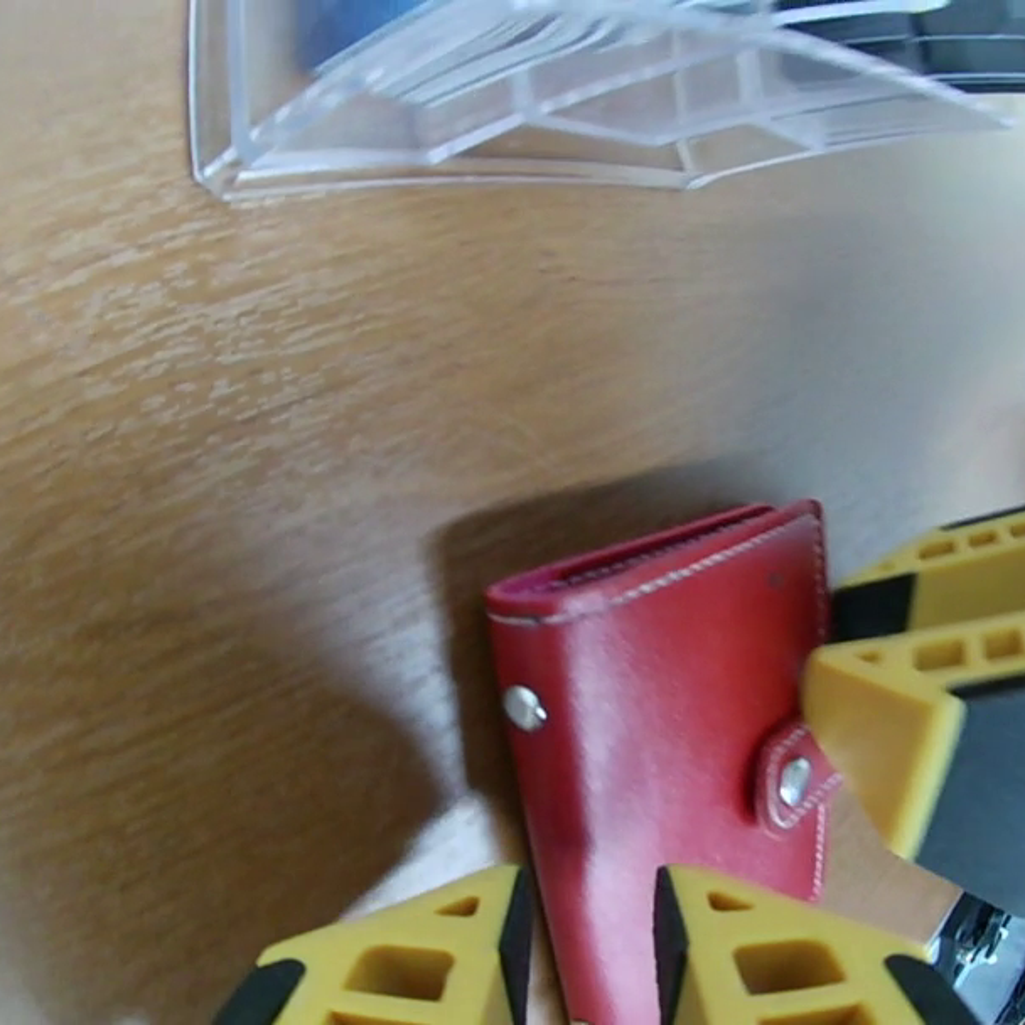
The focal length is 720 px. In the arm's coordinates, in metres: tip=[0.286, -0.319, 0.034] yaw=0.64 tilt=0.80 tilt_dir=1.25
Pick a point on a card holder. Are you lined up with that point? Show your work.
Card holder: at (661, 708)
Where the gripper would land, going straight down: (568, 851)
Error right in the image ≈ 0.016 m
Error up in the image ≈ 0.020 m
Image right, in the arm's axes = (cos(yaw), sin(yaw)) = (cos(0.64), sin(0.64)) = (0.802, 0.597)
Image up, in the arm's axes = (-sin(yaw), cos(yaw)) = (-0.597, 0.802)
Move = error right × image right + error up × image up = 0.016 × (0.802, 0.597) + 0.020 × (-0.597, 0.802) = (0.001, 0.026) m
Target = tip + move = (0.286, -0.319) + (0.001, 0.026) = (0.287, -0.293) m
Distance to move = √(0.001² + 0.026²) = 0.026 m
Lined up (within 0.02 m)? 0.026 ≥ 0.02, so no
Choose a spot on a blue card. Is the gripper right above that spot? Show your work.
Blue card: at (358, 26)
Where the gripper would land, going straight down: (568, 851)
Error right in the image ≈ -0.038 m
Error up in the image ≈ 0.108 m
Image right, in the arm's axes = (cos(yaw), sin(yaw)) = (cos(0.64), sin(0.64)) = (0.802, 0.597)
Image up, in the arm's axes = (-sin(yaw), cos(yaw)) = (-0.597, 0.802)
Move = error right × image right + error up × image up = -0.038 × (0.802, 0.597) + 0.108 × (-0.597, 0.802) = (-0.095, 0.064) m
Target = tip + move = (0.286, -0.319) + (-0.095, 0.064) = (0.191, -0.255) m
Distance to move = √((-0.095)² + 0.064²) = 0.115 m
Lined up (within 0.02 m)? 0.115 ≥ 0.02, so no
